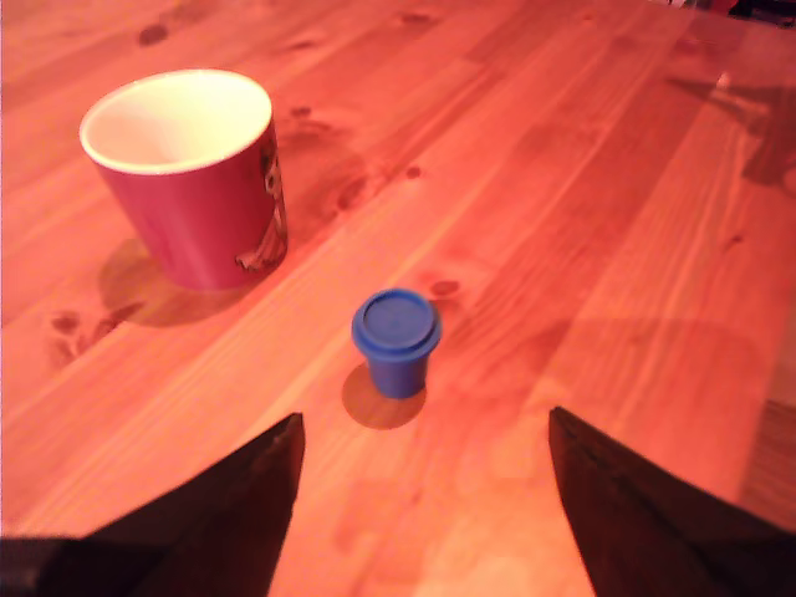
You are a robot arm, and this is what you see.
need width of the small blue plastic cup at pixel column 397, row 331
0.033 m
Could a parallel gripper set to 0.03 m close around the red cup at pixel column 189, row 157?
no
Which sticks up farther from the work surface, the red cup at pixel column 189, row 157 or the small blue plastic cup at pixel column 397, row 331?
the red cup
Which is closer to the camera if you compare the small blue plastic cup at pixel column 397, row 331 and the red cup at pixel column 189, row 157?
the small blue plastic cup
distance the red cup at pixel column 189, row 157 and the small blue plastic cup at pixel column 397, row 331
0.160 m
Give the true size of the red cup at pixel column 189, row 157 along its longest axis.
0.105 m
